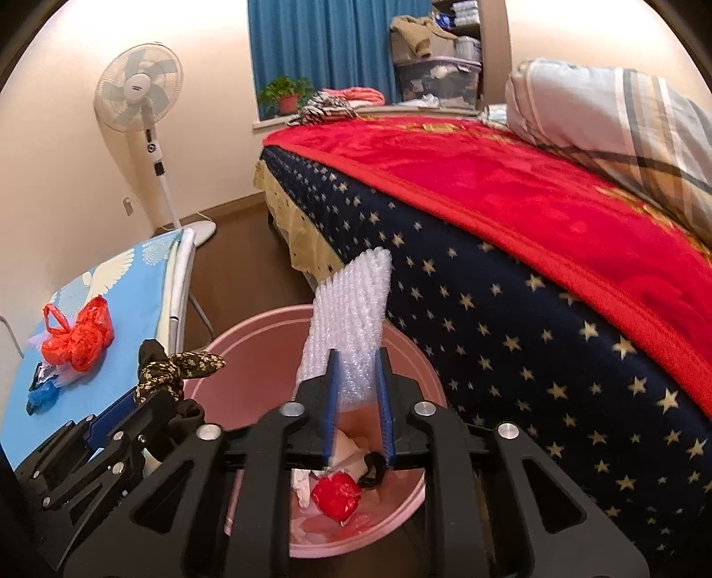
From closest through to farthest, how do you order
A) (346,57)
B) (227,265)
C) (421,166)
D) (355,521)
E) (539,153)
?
(421,166) → (355,521) → (539,153) → (227,265) → (346,57)

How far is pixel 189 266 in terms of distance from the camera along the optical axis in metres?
0.415

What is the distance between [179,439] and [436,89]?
94.34 inches

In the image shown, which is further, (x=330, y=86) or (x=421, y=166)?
(x=330, y=86)

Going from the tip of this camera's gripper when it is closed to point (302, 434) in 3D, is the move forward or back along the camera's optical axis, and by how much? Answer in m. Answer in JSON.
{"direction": "back", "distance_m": 0.059}

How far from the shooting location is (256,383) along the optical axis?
308 mm

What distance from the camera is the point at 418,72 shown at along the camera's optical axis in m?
1.673

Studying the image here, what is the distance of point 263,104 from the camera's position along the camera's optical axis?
1.356 metres

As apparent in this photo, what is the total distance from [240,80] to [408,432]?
5.563 feet

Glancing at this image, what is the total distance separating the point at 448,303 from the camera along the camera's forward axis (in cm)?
18.4

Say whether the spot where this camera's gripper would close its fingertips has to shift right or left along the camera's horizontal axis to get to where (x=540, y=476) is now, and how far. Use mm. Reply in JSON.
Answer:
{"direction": "right", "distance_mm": 47}

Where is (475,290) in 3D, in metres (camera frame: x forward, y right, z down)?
(0.158, 0.074, -0.001)

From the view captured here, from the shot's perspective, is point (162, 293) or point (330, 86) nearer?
point (162, 293)

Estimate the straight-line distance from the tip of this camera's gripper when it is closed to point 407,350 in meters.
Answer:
0.139

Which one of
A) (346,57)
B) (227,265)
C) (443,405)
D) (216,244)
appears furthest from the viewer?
(346,57)

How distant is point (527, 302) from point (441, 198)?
0.106 m

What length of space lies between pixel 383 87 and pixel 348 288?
100.31 inches

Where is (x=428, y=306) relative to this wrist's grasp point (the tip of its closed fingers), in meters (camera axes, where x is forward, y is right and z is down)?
(0.082, 0.056, -0.025)

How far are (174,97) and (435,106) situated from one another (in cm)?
174.6

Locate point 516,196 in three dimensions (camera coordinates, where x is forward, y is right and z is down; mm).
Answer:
(179, 126, -75)

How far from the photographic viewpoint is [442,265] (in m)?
0.180

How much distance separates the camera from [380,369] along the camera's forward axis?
0.343ft

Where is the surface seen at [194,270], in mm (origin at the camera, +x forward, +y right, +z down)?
(1055, -711, -96)

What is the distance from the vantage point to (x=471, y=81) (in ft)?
5.260

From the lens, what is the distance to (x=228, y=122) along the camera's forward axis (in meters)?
1.190

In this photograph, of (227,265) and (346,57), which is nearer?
(227,265)

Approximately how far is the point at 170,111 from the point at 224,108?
316 millimetres
